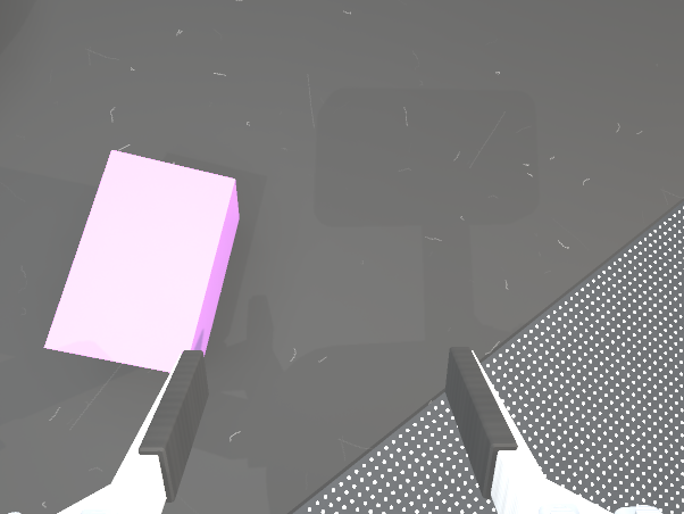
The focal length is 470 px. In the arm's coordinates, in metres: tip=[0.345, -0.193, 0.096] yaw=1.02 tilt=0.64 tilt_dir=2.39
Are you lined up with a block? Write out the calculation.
Block: pixel (148, 264)
Spot straight below the gripper: (300, 365)
Gap right in the picture ≈ -0.057 m
Gap up in the picture ≈ 0.035 m
Picture right, in the arm's axes = (cos(yaw), sin(yaw)) = (cos(1.02), sin(1.02)) = (0.523, 0.852)
Picture up, in the arm's axes = (-sin(yaw), cos(yaw)) = (-0.852, 0.523)
Move = gap right × picture right + gap up × picture up = -0.057 × (0.523, 0.852) + 0.035 × (-0.852, 0.523) = (-0.060, -0.030) m
New position = tip + move = (0.345, -0.193) + (-0.060, -0.030) = (0.285, -0.223) m
Distance to move = √((-0.060)² + (-0.030)²) = 0.067 m
Lined up (within 0.02 m)? 0.067 ≥ 0.02, so no
